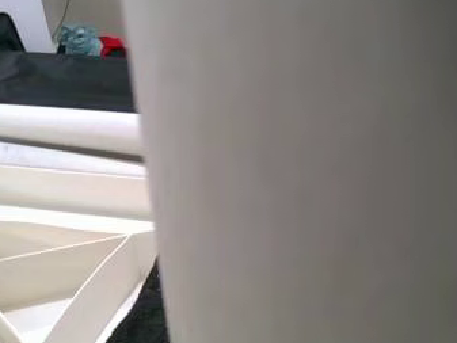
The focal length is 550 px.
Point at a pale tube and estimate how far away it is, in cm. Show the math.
Location: (99, 130)
Edge pixels: (20, 139), (22, 106)
Apparent size = sqrt((22 - 20)**2 + (139 - 106)**2) = 33 px
True size ~ 2.7 cm
Distance from the camera = focal length * true size / apparent size = 550 * 2.7 / 33 = 45.0 cm
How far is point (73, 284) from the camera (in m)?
0.31
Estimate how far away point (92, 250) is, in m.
0.31
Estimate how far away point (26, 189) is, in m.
0.39
